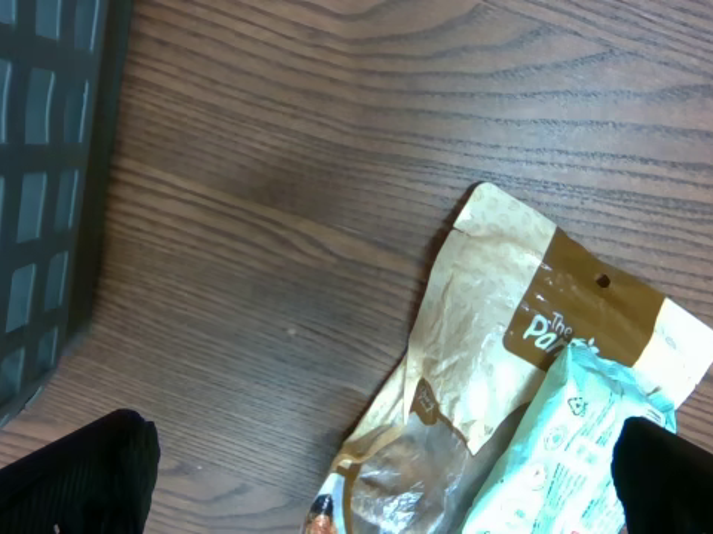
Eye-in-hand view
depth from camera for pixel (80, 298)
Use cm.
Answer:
25.1 centimetres
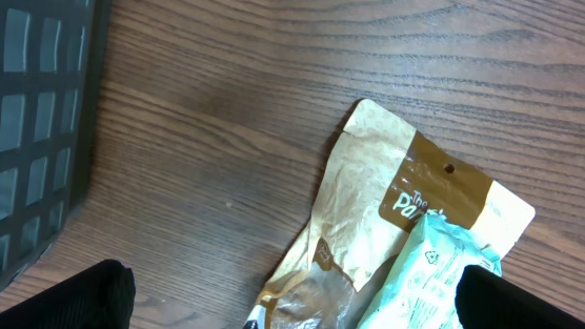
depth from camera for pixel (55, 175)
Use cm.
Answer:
19.9 centimetres
